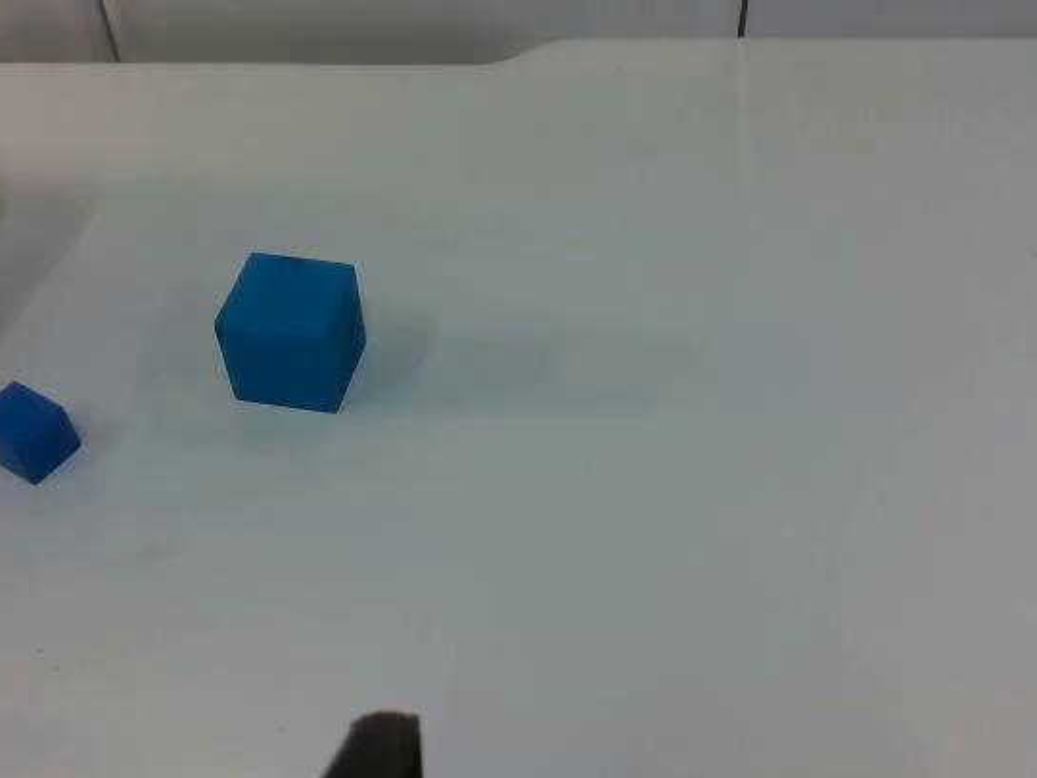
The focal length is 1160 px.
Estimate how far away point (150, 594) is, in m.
0.475
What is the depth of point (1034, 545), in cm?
46.9
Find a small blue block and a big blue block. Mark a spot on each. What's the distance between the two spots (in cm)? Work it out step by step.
Small blue block: pixel (23, 430), depth ≈ 50.0 cm
Big blue block: pixel (292, 338), depth ≈ 49.9 cm
Gap in the image plane ≈ 12.0 cm
Depth gap = 50.0 - 49.9 = 0.1 cm
Distance = √(gap in the image plane² + depth gap²) = √(12.0² + 0.1²) = 12.0 cm
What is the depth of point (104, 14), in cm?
74.6
